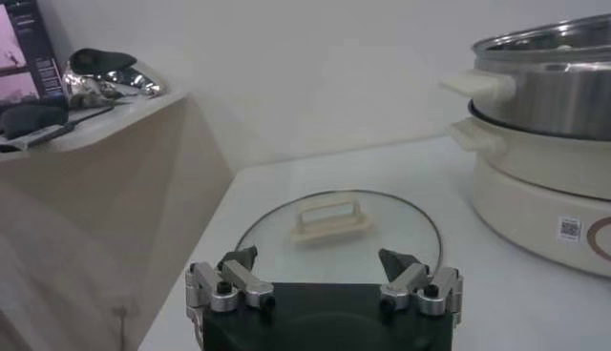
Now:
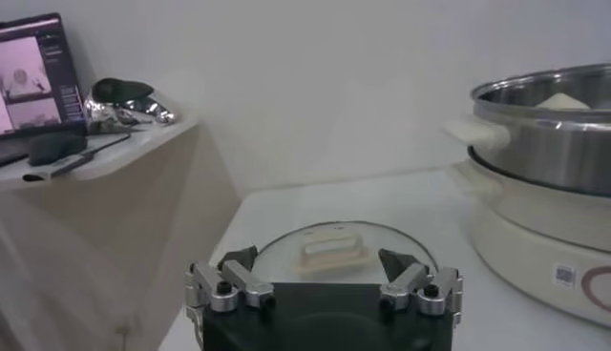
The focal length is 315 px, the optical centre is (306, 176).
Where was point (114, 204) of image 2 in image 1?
[102, 184]
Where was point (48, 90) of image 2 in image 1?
[22, 63]
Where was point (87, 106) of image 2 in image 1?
[66, 80]
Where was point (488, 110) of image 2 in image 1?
[491, 60]
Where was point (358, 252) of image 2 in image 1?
[356, 218]
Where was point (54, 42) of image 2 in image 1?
[25, 10]
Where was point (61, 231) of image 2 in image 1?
[49, 214]
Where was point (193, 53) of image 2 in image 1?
[177, 21]
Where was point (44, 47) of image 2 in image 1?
[14, 16]
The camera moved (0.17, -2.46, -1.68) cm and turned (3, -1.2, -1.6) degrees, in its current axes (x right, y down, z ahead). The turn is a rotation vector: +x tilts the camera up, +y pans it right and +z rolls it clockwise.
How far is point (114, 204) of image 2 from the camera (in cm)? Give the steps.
Match in image 1: (102, 184)
Lens distortion: small
Without the rotation = (102, 184) rotated by (-3, 1.2, 1.6) degrees = (110, 195)
Parallax in y = 195 − 204 = -9 px, too small to triangulate
Estimated depth ≈ 80.9 cm
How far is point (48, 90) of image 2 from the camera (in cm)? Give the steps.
Match in image 1: (22, 63)
Lens distortion: small
Without the rotation = (22, 63) rotated by (-3, 1.2, 1.6) degrees = (41, 76)
Parallax in y = 76 − 90 = -14 px
Pixels from centre = 76 − 176 = -100 px
Depth = (focal length × move down − pixels from centre × move ahead) ÷ parallax = (315 × (-2.46) − (-100) × (-1.68)) ÷ (-14) = (-774.9 − 168) ÷ (-14) = -942.9 ÷ (-14) = 67.3 cm
